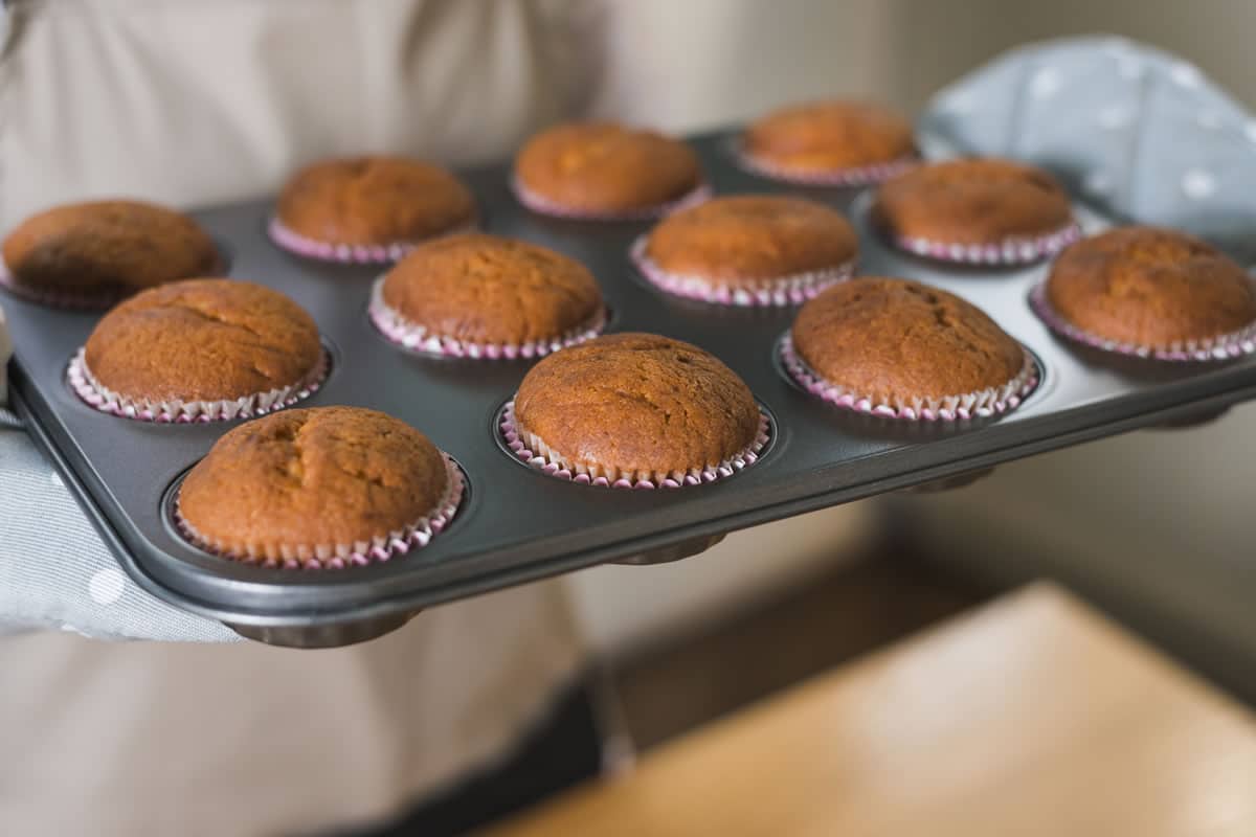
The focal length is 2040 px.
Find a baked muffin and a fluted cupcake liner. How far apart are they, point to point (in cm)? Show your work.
Baked muffin: pixel (319, 490), depth ≈ 51.0 cm
Fluted cupcake liner: pixel (340, 549), depth ≈ 50.2 cm
Difference across the image ≈ 1.6 cm
Depth difference = 51.0 - 50.2 = 0.8 cm
Total distance = √(difference across the image² + depth difference²) = √(1.6² + 0.8²) = 1.8 cm
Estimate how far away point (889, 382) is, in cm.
58.2
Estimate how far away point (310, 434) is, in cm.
53.0
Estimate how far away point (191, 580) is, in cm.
49.2
